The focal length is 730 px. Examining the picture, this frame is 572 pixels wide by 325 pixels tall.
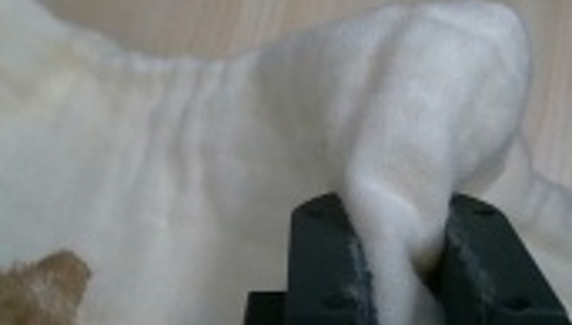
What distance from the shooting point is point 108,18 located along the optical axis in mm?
187

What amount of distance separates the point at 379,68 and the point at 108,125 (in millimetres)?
56

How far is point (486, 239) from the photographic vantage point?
88 mm

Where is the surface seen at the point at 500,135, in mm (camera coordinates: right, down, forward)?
(34, -4, 113)

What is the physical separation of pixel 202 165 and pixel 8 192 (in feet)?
0.106

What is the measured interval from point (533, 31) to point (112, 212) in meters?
0.134

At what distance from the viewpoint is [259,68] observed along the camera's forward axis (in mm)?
133

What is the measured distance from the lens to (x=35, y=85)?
13.9 cm

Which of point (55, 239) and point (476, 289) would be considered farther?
point (55, 239)

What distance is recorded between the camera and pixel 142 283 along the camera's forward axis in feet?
0.369

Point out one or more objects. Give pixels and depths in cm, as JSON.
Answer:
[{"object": "sock", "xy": [403, 226], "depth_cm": 9.3}]

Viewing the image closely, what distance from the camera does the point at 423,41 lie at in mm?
109

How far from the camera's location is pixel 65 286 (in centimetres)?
10.8

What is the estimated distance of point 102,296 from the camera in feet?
0.357

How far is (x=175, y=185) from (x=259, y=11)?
0.079 m

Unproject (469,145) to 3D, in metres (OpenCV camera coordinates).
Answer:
(0.027, -0.002, 0.107)

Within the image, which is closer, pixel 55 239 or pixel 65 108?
pixel 55 239

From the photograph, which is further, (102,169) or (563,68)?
(563,68)
